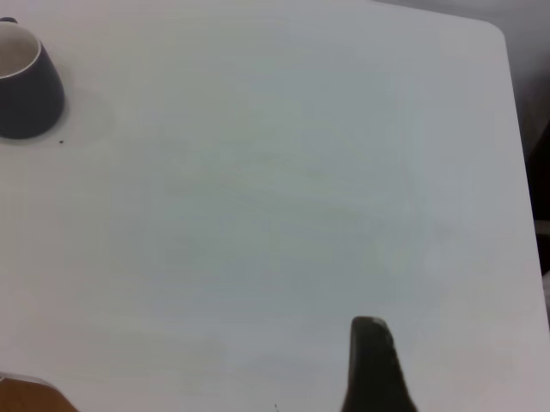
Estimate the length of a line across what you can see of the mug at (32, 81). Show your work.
True size ≈ 10.3 cm
Edges: (32, 33), (32, 136)
Apparent size = 136 − 33 = 103 px
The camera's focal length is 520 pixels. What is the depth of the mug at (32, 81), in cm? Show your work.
Depth = focal length × true size / apparent size = 520 × 10.3 / 103 = 52.0 cm
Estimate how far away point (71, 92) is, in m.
0.58
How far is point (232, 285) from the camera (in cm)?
49.0
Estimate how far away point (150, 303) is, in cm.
47.4
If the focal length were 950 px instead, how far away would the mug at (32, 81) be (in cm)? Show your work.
Depth = focal length × true size / apparent size = 950 × 10.3 / 103 = 95.0 cm
